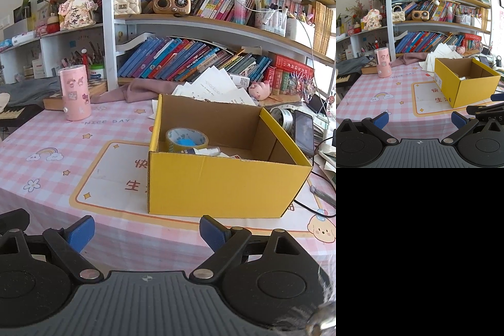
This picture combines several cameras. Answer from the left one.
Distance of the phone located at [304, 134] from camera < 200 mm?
no
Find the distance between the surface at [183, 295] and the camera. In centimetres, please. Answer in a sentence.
The camera is separated from the surface at [183, 295] by 4.6 cm.
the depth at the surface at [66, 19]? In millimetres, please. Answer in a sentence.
The distance from the camera to the surface at [66, 19] is 524 mm.
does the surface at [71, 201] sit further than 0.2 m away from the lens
yes
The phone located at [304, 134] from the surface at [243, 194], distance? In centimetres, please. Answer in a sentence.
The phone located at [304, 134] and the surface at [243, 194] sit about 40.6 cm from each other.
